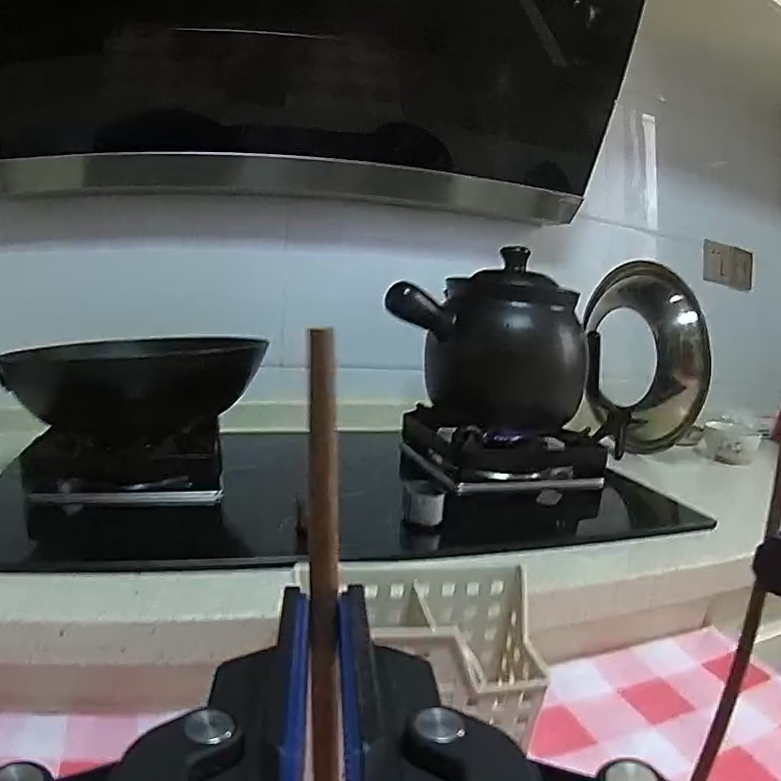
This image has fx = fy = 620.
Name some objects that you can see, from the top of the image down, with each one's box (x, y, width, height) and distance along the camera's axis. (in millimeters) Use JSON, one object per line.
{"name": "black ceramic pot", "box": [384, 246, 205, 186], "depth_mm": 670}
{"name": "round metal lid", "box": [584, 260, 128, 194], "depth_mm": 821}
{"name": "white plastic basket", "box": [341, 563, 208, 185], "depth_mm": 395}

